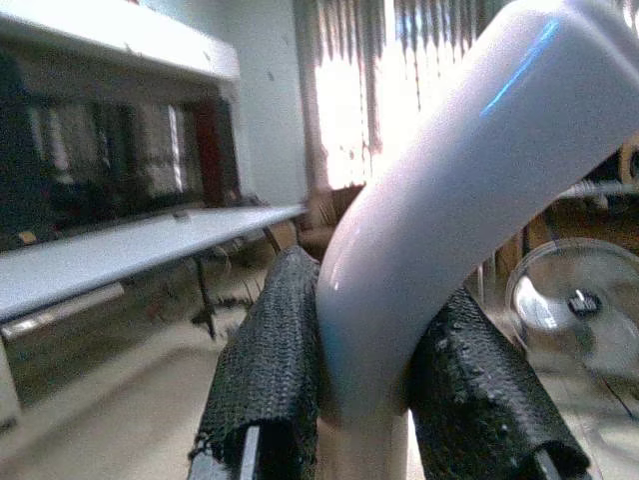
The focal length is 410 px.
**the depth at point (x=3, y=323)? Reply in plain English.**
Along the camera's viewing axis, point (x=3, y=323) is 0.683 m out.

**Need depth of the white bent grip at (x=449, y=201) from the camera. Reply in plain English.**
From where the picture was taken, the white bent grip at (x=449, y=201) is about 0.064 m away.

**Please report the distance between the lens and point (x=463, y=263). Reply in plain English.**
The depth at point (x=463, y=263) is 0.068 m.

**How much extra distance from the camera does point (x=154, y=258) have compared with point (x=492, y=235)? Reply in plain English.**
Seen from the camera, point (x=154, y=258) lies further off than point (x=492, y=235) by about 0.865 m.

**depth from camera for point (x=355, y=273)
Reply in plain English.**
Point (x=355, y=273) lies at roughly 0.070 m from the camera.

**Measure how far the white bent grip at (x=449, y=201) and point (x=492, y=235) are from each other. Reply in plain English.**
The distance separating the white bent grip at (x=449, y=201) and point (x=492, y=235) is roughly 0.011 m.

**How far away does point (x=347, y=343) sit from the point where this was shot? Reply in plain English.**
The depth of point (x=347, y=343) is 0.071 m.

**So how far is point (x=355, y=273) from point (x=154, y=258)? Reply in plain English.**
Point (x=355, y=273) and point (x=154, y=258) are 0.950 m apart.

